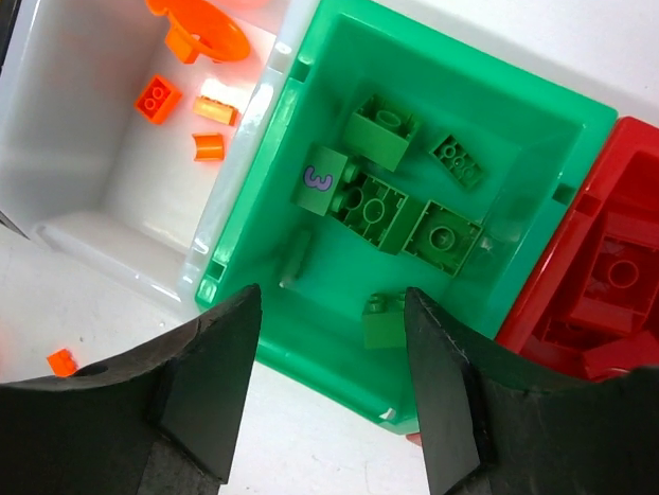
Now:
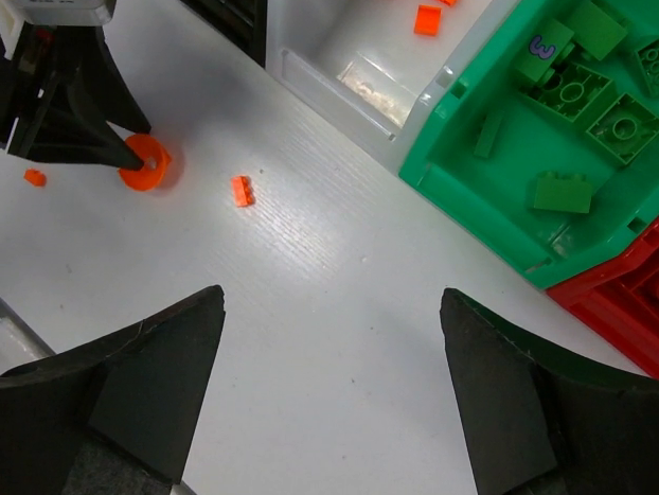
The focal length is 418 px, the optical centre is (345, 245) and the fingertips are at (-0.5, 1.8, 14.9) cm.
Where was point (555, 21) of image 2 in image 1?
[325, 148]
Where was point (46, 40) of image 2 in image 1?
out of view
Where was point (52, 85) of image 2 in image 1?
out of view
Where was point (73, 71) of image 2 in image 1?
out of view
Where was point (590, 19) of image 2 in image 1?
[366, 133]
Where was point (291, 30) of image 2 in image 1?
[39, 203]
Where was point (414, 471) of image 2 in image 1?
out of view
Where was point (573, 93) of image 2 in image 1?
[376, 211]
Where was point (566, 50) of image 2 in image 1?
[346, 174]
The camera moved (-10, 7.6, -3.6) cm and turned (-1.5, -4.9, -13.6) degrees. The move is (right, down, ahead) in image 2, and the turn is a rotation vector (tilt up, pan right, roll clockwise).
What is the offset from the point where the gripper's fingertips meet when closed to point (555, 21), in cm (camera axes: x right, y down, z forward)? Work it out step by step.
Match in image 1: (325, 148)
Lens distortion: small
With the camera's turn undone = (325, 148) rotated by (1.5, 4.9, 13.6) degrees = (385, 139)
Parallax in x = 385 − 555 = -170 px
Pixels from centre = 385 − 345 = 40 px
Depth = (focal length × move right − pixels from centre × move ahead) ÷ parallax = (418 × (-10) − 40 × (-3.6)) ÷ (-170) = (-4180 − (-144)) ÷ (-170) = -4036 ÷ (-170) = 23.7 cm
Right of the camera ≈ 12.1 cm
Down from the camera ≈ -12.8 cm
From the fingertips = (right, down, depth) − fingertips = (12.1, -12.8, 23.7) − (-0.5, 1.8, 14.9) = (12.6, -14.6, 8.8) cm
Between the fingers? no
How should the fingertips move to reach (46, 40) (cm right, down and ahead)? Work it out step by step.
Match in image 1: out of view, so can't triangulate
Depth ≈ 23.0 cm
Right of the camera ≈ -16.7 cm
Down from the camera ≈ -11.4 cm
From the fingertips = (right, down, depth) − fingertips = (-16.7, -11.4, 23.0) − (-0.5, 1.8, 14.9) = (-16.2, -13.2, 8.1) cm
Between the fingers? no
